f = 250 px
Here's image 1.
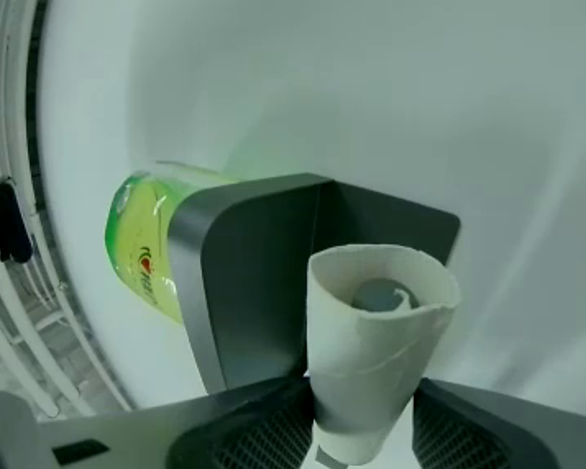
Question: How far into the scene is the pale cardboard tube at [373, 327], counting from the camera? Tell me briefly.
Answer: Close to 5.5 centimeters.

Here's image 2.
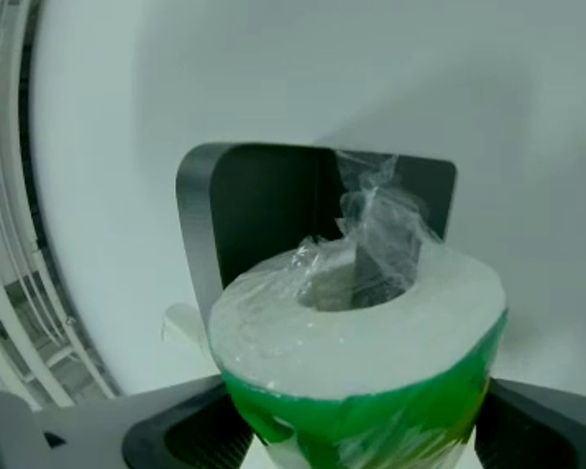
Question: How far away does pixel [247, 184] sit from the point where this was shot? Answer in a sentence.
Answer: It's 10.4 centimeters away.

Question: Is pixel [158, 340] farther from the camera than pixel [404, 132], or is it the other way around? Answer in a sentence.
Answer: Pixel [158, 340] sits farther back.

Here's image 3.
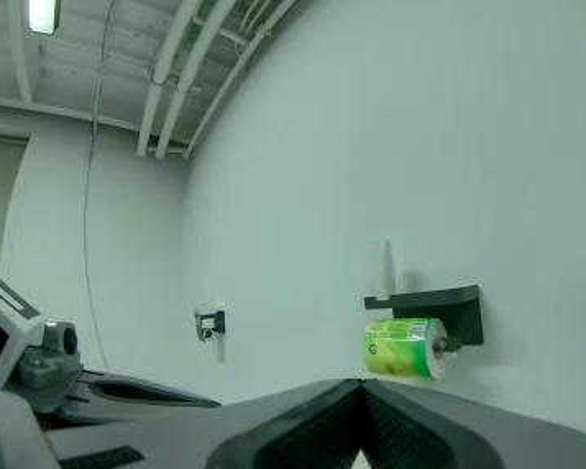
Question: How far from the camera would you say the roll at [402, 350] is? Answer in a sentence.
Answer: The roll at [402, 350] sits about 27.4 centimeters away.

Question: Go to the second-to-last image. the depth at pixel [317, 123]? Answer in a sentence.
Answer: I'd estimate 15.1 centimeters.

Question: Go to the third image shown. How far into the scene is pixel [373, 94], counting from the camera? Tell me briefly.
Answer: Looks like 54.8 centimeters.

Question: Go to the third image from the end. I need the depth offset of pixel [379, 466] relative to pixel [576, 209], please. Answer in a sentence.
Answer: I'd say 15.1 centimeters.

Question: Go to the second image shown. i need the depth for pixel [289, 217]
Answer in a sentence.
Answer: The camera is 13.7 centimeters from pixel [289, 217].

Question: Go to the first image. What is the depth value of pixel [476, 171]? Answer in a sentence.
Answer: I'd say 9.8 centimeters.

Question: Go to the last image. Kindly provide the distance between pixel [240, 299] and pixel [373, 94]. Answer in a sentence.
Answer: They're about 86.4 centimeters apart.

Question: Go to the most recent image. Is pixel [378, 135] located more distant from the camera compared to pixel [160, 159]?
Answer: No

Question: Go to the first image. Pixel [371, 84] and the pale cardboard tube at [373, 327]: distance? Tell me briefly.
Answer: roughly 12.2 centimeters

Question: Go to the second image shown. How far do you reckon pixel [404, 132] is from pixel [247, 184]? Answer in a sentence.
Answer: It comes to 9.0 centimeters.

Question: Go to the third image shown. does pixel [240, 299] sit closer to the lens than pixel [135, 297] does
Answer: Yes

